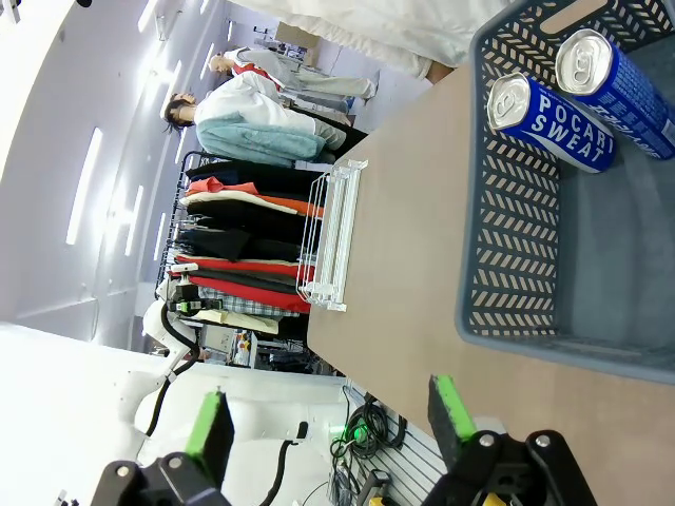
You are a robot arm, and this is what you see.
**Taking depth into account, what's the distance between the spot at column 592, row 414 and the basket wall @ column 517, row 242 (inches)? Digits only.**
6.4

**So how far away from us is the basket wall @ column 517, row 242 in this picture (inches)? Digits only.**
11.8

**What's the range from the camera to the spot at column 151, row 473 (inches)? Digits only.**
3.3

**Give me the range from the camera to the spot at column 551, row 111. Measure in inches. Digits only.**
9.0

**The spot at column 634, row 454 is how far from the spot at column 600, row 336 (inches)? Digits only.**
4.4

